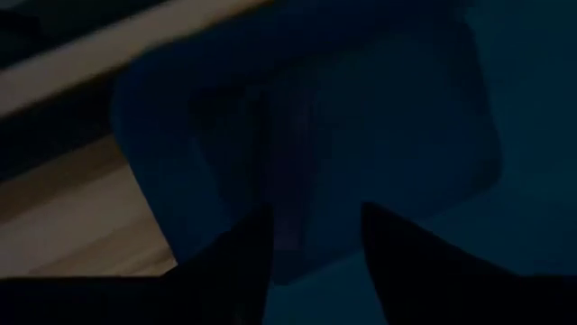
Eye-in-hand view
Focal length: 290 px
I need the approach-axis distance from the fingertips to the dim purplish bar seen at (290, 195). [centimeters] about 4.4 cm
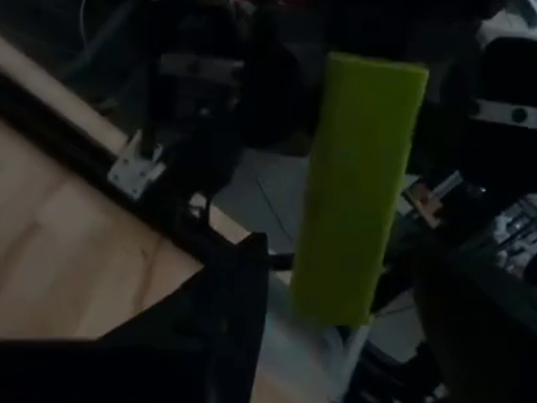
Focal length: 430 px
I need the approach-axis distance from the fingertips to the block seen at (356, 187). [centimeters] about 0.7 cm
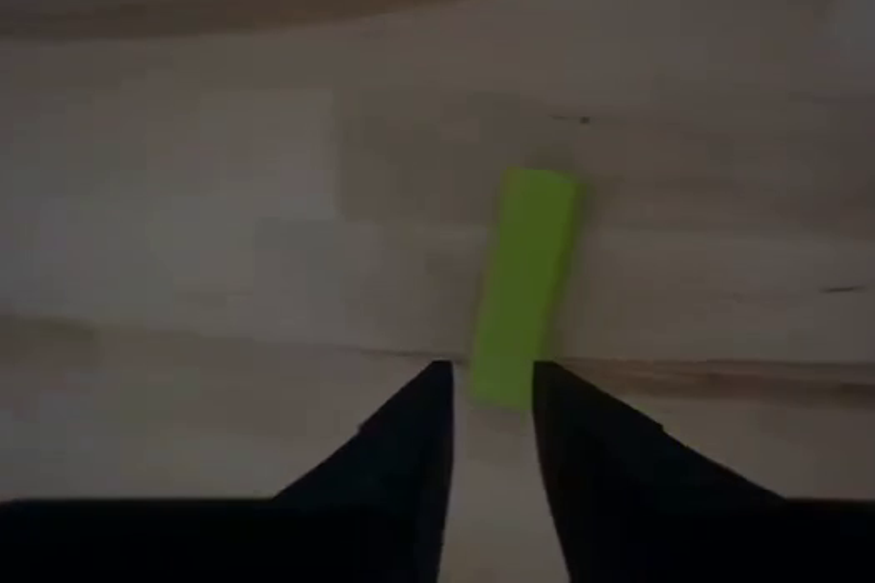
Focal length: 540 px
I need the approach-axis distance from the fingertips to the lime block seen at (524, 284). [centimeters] about 6.7 cm
